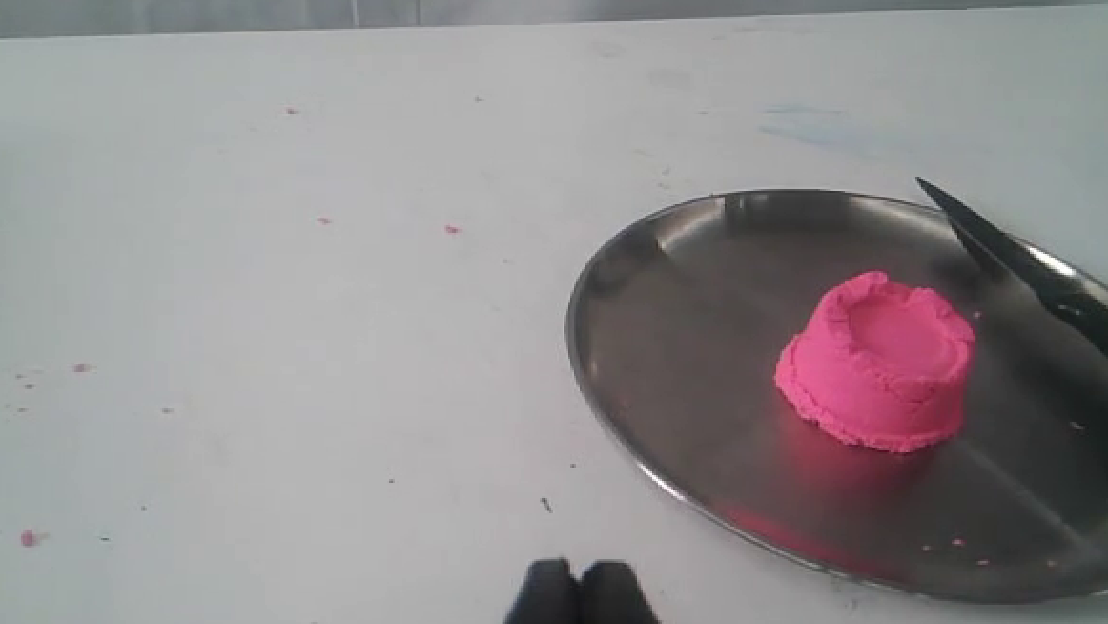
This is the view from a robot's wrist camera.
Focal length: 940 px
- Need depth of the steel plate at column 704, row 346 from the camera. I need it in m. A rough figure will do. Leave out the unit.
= 0.40
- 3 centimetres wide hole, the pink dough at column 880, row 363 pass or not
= no
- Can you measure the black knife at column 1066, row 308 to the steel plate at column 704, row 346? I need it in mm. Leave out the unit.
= 162
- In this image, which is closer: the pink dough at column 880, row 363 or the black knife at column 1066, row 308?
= pink dough
